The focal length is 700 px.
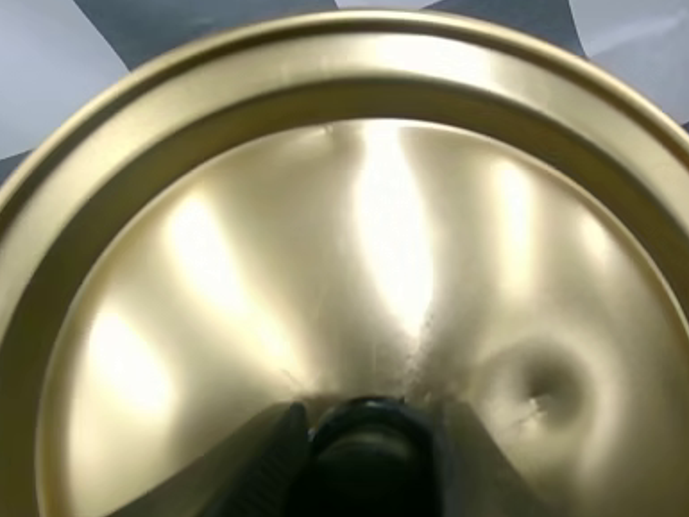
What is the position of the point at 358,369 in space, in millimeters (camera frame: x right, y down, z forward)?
(3, 24, 149)

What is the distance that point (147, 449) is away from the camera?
0.510 ft

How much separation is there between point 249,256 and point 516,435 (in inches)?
2.70

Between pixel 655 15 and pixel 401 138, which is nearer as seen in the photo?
pixel 401 138

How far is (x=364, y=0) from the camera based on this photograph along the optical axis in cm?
48.5

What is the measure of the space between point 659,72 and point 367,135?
0.437 m

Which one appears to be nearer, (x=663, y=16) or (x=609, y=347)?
(x=609, y=347)

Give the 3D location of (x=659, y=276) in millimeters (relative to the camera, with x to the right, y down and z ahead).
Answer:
(67, 4, 141)

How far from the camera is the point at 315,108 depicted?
0.503 feet

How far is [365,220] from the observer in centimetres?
15.1

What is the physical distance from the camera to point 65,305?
160 mm

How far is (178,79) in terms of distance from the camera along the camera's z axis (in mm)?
154

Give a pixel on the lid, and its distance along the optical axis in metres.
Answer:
(396, 220), 0.150 metres

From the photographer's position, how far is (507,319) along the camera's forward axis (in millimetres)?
145

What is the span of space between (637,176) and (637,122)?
0.011m

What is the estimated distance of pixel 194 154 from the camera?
0.157m

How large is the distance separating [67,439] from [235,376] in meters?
0.039

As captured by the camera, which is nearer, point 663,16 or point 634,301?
point 634,301
